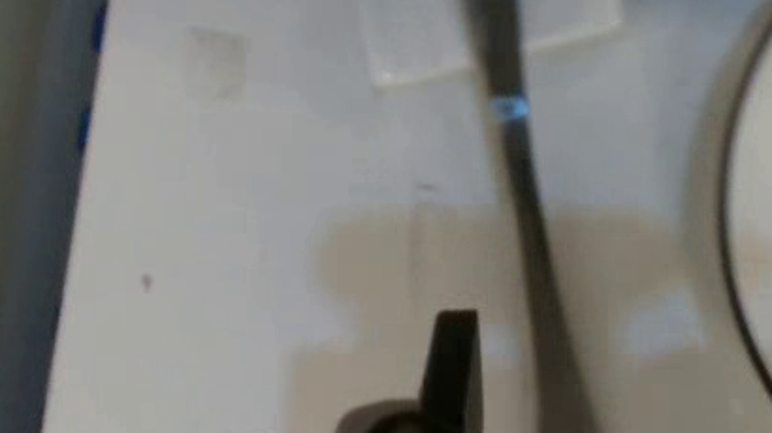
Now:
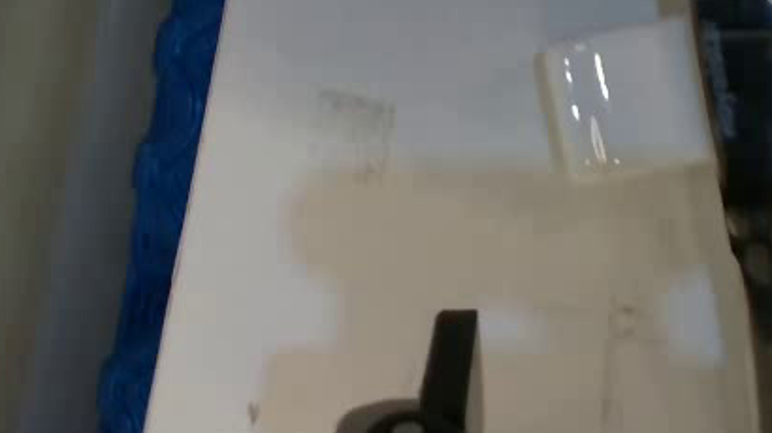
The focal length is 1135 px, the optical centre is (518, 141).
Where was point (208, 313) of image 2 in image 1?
[109, 207]
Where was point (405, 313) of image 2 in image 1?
[259, 198]
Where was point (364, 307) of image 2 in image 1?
[228, 196]
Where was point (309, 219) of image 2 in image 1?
[184, 130]
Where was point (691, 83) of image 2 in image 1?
[455, 9]
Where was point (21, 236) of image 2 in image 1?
out of view
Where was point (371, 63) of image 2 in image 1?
[228, 7]
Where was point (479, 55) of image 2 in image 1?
out of view
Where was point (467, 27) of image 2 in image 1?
out of view
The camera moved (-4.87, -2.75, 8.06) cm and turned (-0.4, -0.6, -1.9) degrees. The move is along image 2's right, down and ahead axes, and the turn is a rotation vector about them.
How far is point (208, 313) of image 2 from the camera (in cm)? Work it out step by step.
Match in image 1: (109, 207)
Lens distortion: small
Corrected for the turn = (109, 207) rotated by (0.4, 0.6, 1.9) degrees = (121, 185)
Disparity in y = 185 - 313 = -128 px
Pixels from centre = 185 - 141 = 44 px
Depth = (focal length × move down - pixels from centre × move ahead) / disparity = (1135 × (-2.75) - 44 × 8.06) / (-128) = (-3121.25 - 354.64) / (-128) = -3475.89 / (-128) = 27.2 cm
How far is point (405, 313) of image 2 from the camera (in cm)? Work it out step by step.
Match in image 1: (259, 198)
Lens distortion: small
Corrected for the turn = (259, 198) rotated by (0.4, 0.6, 1.9) degrees = (270, 182)
Disparity in x = 270 - 405 = -135 px
Pixels from centre = 270 - 518 = -248 px
Depth = (focal length × move right - pixels from centre × move ahead) / disparity = (1135 × (-4.87) - (-248) × 8.06) / (-135) = (-5527.45 - (-1998.88)) / (-135) = -3528.57 / (-135) = 26.1 cm
